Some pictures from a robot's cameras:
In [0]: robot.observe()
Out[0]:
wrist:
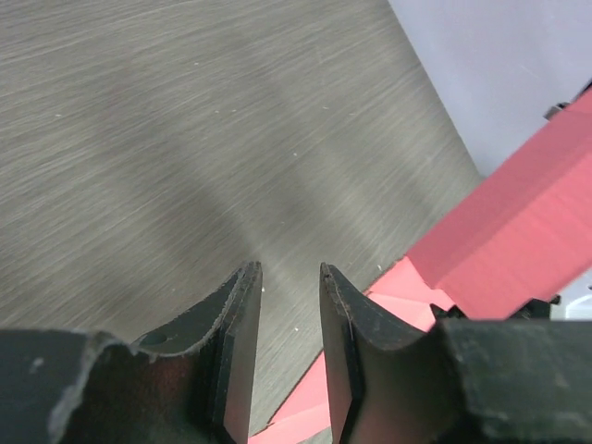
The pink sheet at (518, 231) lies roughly 83 millimeters from the fingertips.
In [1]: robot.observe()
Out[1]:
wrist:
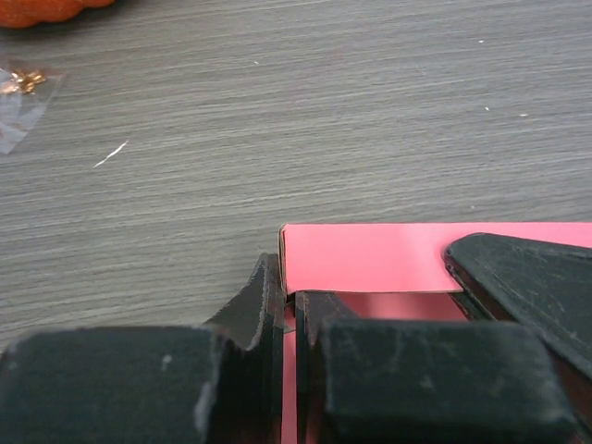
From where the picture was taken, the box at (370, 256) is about 111 millimeters away.
